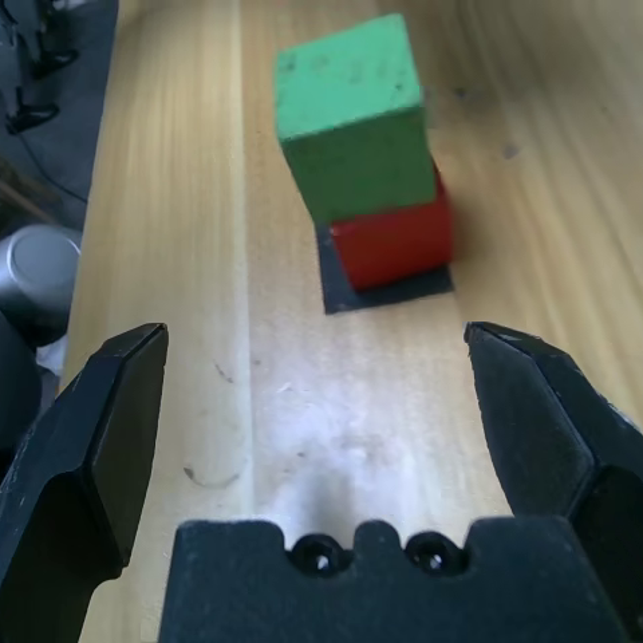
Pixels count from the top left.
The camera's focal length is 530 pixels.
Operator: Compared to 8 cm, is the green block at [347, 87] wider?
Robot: No
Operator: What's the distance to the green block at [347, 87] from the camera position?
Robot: 14.8 cm
